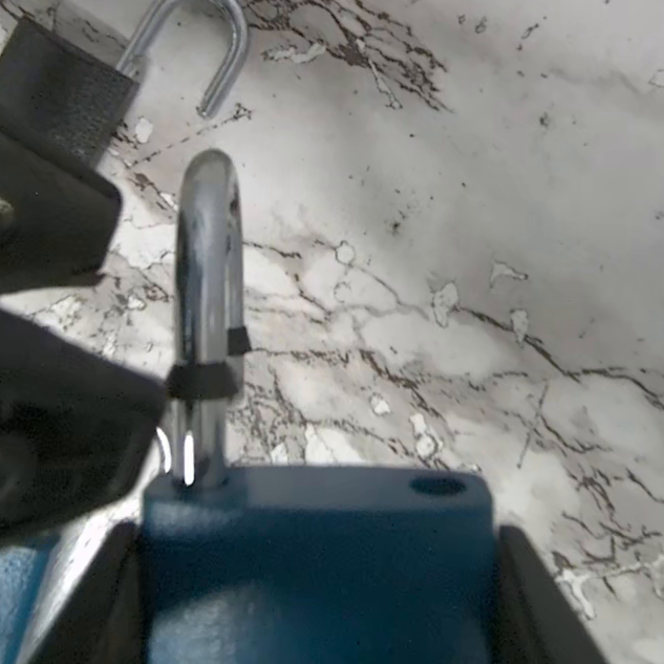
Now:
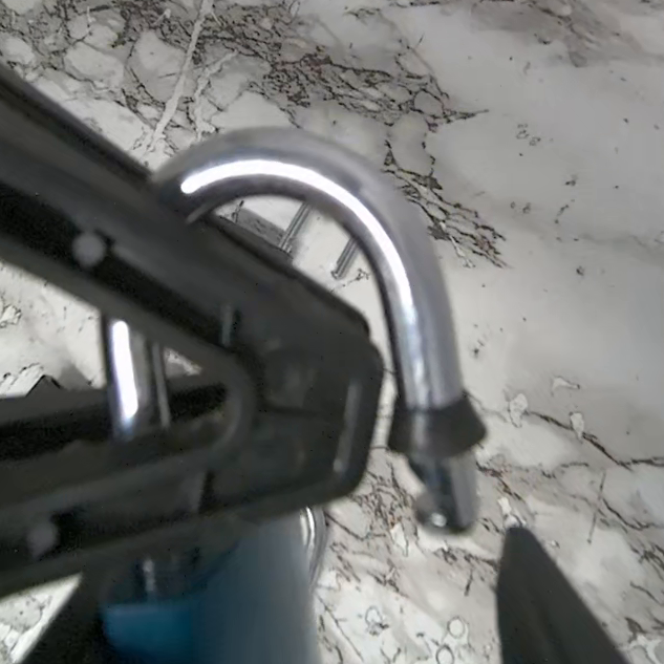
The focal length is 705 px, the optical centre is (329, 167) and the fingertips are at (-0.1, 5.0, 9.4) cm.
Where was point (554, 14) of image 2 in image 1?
out of view
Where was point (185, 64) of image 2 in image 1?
out of view
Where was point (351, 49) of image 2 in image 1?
out of view
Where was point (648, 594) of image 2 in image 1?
[582, 525]
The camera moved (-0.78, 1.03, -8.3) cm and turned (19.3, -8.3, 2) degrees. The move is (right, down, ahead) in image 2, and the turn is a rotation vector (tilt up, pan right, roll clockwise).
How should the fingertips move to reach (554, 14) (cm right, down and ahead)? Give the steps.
Match in image 1: out of view, so can't triangulate
Estimated depth ≈ 28.4 cm
Right of the camera ≈ 9.1 cm
Down from the camera ≈ -5.8 cm
From the fingertips = (right, down, depth) - fingertips = (9.1, -5.8, 28.4) - (-0.1, 5.0, 9.4) = (9.2, -10.8, 19.0) cm
Between the fingers? no
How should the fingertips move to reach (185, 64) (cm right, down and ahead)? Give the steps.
Match in image 1: out of view, so can't triangulate
Estimated depth ≈ 30.9 cm
Right of the camera ≈ -6.3 cm
Down from the camera ≈ -4.2 cm
From the fingertips = (right, down, depth) - fingertips = (-6.3, -4.2, 30.9) - (-0.1, 5.0, 9.4) = (-6.2, -9.2, 21.5) cm
Between the fingers? no
